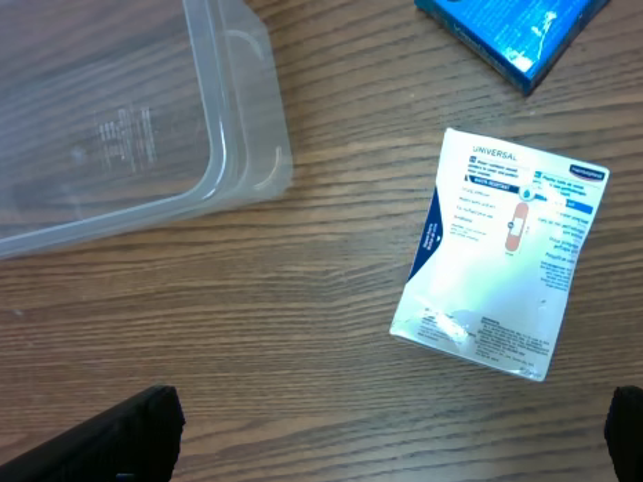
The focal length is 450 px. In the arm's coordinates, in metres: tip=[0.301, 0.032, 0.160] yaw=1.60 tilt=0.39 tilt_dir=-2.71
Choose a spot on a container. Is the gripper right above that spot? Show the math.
Container: pixel (120, 131)
Spot straight below the gripper: (430, 299)
Error right in the picture ≈ -0.209 m
Error up in the picture ≈ 0.096 m
Picture right, in the arm's axes = (cos(yaw), sin(yaw)) = (cos(1.60), sin(1.60)) = (-0.029, 1.000)
Picture up, in the arm's axes = (-sin(yaw), cos(yaw)) = (-1.000, -0.029)
Move = error right · picture right + error up · picture up = -0.209 · (-0.029, 1.000) + 0.096 · (-1.000, -0.029) = (-0.090, -0.212) m
Target = tip + move = (0.301, 0.032) + (-0.090, -0.212) = (0.211, -0.180) m
Distance to move = √((-0.090)² + (-0.212)²) = 0.230 m
Lined up (within 0.02 m)? 0.230 ≥ 0.02, so no
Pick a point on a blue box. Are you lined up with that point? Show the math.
Blue box: pixel (519, 32)
Spot straight below the gripper: (430, 299)
Error right in the picture ≈ 0.041 m
Error up in the picture ≈ 0.132 m
Picture right, in the arm's axes = (cos(yaw), sin(yaw)) = (cos(1.60), sin(1.60)) = (-0.029, 1.000)
Picture up, in the arm's axes = (-sin(yaw), cos(yaw)) = (-1.000, -0.029)
Move = error right · picture right + error up · picture up = 0.041 · (-0.029, 1.000) + 0.132 · (-1.000, -0.029) = (-0.133, 0.037) m
Target = tip + move = (0.301, 0.032) + (-0.133, 0.037) = (0.168, 0.069) m
Distance to move = √((-0.133)² + 0.037²) = 0.138 m
Lined up (within 0.02 m)? 0.138 ≥ 0.02, so no
